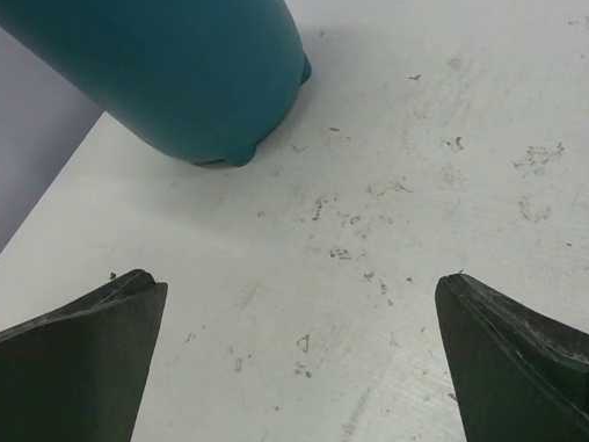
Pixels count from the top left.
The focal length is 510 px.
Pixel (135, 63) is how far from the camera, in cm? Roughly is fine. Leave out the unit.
40
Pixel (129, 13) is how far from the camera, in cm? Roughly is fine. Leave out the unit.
37
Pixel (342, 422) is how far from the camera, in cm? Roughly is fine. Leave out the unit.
35
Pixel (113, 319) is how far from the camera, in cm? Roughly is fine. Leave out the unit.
11
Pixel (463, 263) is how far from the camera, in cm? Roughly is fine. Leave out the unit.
36
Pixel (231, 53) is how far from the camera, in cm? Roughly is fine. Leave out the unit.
43
